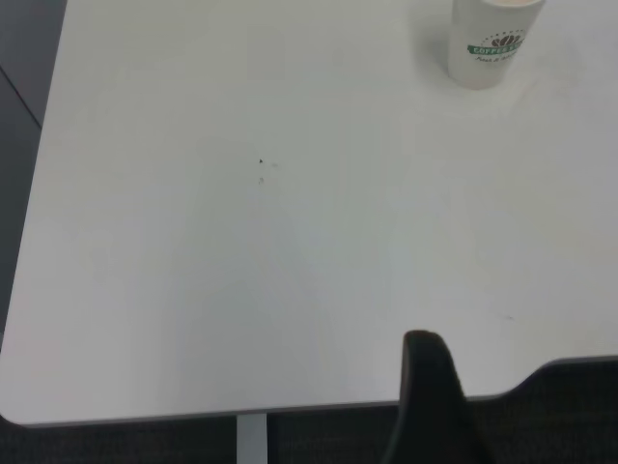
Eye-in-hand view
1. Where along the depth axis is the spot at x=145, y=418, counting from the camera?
47.8 centimeters.
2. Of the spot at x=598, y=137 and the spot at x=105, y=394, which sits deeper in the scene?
The spot at x=598, y=137.
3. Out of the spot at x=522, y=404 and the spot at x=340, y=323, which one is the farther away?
The spot at x=522, y=404.
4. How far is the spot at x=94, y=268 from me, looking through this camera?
53.2 centimeters.
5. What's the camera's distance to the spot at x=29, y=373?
49.2 centimeters.
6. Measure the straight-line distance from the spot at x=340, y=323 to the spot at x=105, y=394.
20.0 centimeters.
